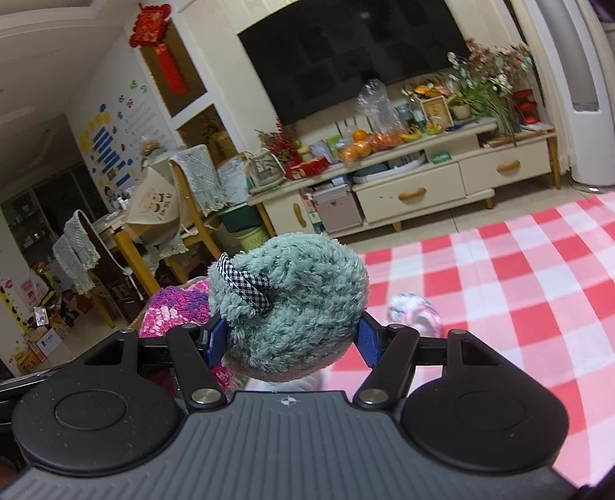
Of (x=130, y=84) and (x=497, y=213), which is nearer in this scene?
(x=497, y=213)

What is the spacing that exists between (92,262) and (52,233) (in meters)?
2.644

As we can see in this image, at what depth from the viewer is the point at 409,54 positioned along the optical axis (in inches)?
40.58

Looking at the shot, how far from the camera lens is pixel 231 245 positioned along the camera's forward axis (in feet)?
6.022

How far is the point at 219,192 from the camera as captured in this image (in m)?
1.612

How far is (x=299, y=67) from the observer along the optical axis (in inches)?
48.88

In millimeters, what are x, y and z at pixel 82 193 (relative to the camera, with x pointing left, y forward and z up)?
(3004, 3269, 715)

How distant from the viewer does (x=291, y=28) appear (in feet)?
3.739

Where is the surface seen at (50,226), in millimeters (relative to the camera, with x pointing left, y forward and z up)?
(3287, 2866, 222)

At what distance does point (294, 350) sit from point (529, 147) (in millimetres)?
1308

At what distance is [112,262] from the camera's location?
1.364 m

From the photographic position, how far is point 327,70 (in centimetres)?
120.6

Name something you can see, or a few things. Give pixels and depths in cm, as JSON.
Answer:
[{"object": "checkered table", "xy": [519, 292], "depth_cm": 22.4}, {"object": "chair", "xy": [185, 215], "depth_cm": 149.0}, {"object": "fluffy green bootie", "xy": [296, 304], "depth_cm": 11.3}, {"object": "magenta bootie", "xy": [173, 308], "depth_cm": 15.6}]

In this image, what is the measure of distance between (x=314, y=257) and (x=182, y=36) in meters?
1.907

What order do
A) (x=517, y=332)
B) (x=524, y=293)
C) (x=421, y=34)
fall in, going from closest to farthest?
(x=517, y=332) → (x=524, y=293) → (x=421, y=34)

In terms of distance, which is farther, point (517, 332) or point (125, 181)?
point (125, 181)

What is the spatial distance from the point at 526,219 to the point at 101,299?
2.381 metres

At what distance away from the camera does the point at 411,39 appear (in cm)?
98.7
